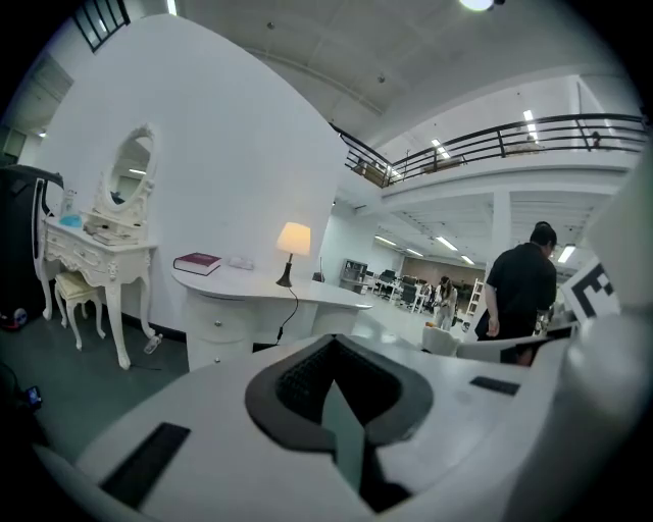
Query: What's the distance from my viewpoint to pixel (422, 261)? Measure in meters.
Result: about 5.767 meters
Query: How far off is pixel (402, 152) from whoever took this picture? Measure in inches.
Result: about 156.2 inches
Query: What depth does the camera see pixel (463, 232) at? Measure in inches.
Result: about 137.7 inches
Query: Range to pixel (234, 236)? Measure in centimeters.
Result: about 102.8 centimeters
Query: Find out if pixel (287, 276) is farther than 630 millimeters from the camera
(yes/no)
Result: yes
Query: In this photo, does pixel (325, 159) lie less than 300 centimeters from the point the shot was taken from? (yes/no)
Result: yes
